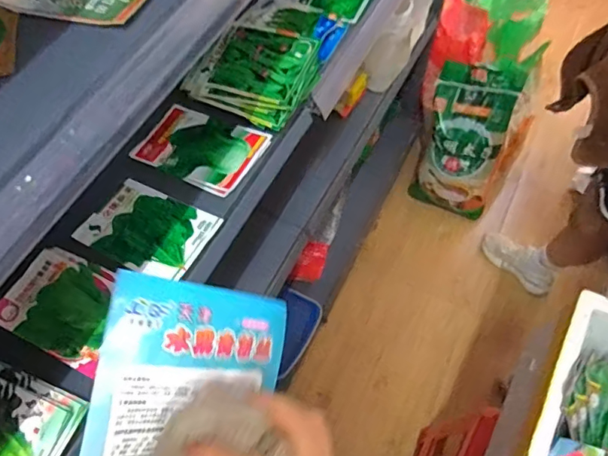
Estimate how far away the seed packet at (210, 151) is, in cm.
78.5
